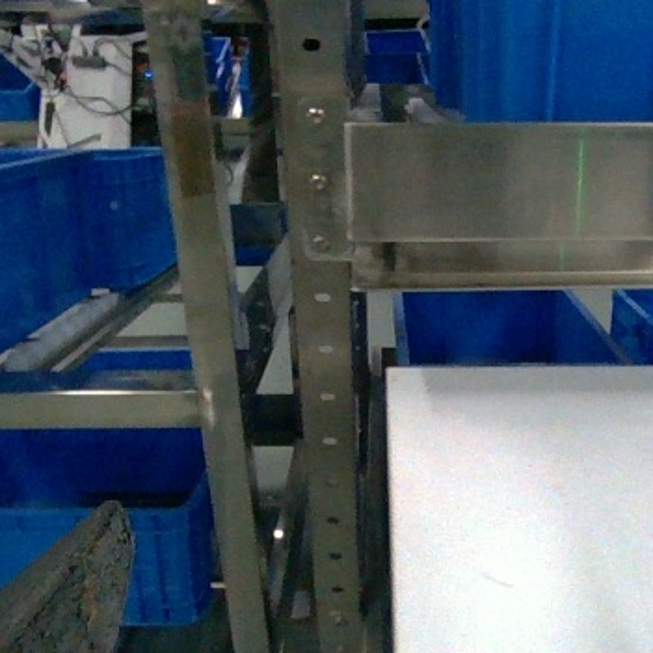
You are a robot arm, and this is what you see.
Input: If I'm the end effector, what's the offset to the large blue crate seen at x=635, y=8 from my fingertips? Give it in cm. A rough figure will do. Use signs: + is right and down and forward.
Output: [13, -3, 39]
